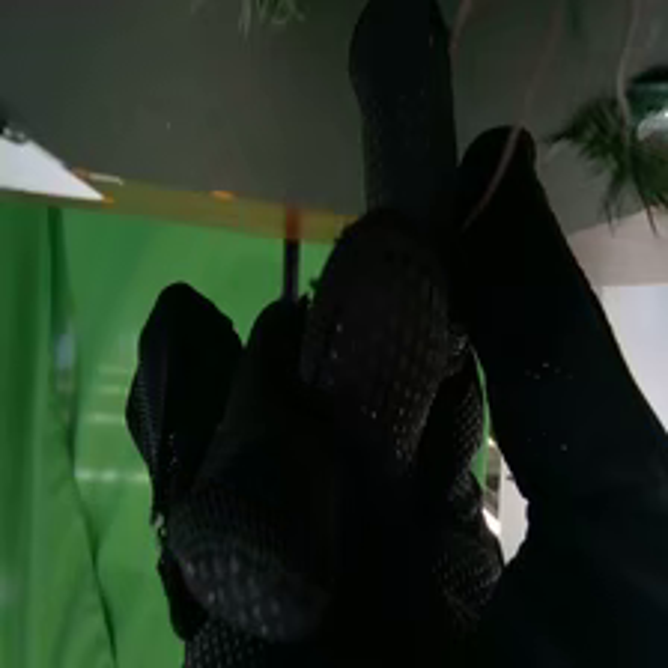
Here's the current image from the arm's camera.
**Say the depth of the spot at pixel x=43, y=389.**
1.134 metres

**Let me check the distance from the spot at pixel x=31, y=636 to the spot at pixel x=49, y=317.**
0.614 metres

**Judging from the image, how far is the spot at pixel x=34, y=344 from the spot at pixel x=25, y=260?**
0.159 metres

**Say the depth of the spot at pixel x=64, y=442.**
1.152 metres

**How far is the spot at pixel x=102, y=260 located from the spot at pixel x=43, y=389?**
0.309 metres

